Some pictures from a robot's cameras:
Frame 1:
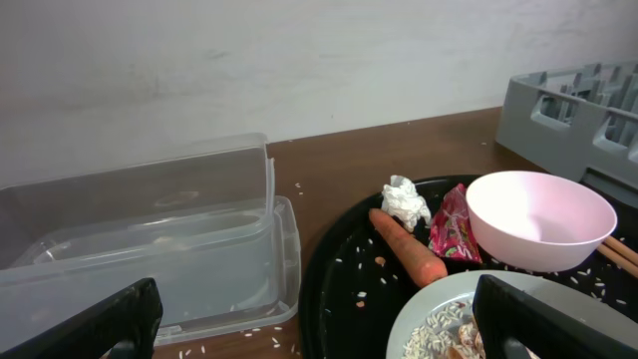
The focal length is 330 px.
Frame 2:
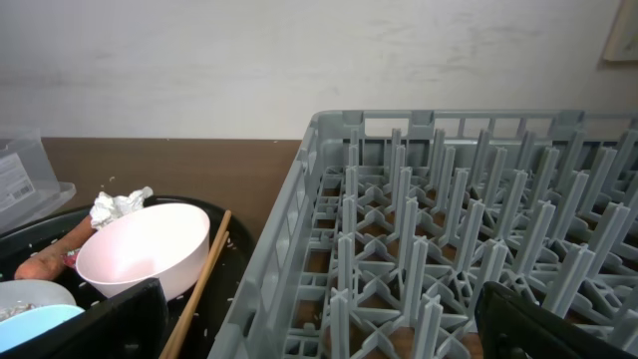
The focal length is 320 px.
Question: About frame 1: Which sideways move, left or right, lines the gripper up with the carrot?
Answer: Right

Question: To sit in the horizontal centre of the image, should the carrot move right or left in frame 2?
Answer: Right

